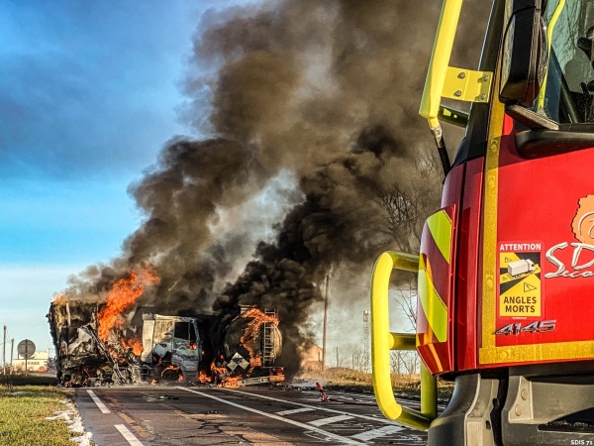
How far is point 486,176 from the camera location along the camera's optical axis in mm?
2406

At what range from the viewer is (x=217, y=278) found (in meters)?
32.2

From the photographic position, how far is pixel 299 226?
29.2 meters

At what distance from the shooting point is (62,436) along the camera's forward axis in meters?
8.69

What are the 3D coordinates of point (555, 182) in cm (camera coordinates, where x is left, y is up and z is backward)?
(-79, 12, -225)

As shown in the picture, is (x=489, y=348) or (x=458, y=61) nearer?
(x=489, y=348)

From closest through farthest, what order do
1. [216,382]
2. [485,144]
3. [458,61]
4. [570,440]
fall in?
[570,440] < [485,144] < [458,61] < [216,382]

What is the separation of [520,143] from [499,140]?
5.2 inches

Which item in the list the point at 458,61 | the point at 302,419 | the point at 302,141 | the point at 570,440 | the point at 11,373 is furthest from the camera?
the point at 11,373

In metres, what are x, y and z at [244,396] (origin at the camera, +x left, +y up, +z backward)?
(1.27, -4.16, -17.56)

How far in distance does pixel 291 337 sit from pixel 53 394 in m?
10.8

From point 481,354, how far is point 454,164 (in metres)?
0.71

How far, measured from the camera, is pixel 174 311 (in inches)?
1062

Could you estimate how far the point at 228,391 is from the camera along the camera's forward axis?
20.0 metres

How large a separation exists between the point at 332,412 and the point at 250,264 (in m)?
18.1

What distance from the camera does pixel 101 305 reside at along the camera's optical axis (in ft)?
85.1

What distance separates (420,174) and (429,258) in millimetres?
20471

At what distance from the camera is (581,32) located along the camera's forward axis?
2578 mm

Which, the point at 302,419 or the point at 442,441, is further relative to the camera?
the point at 302,419

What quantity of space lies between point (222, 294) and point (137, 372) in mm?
5444

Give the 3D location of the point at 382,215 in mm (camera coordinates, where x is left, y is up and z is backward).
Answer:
(-2849, 247, -24391)

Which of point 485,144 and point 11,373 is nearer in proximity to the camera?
point 485,144

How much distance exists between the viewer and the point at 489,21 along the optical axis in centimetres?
270
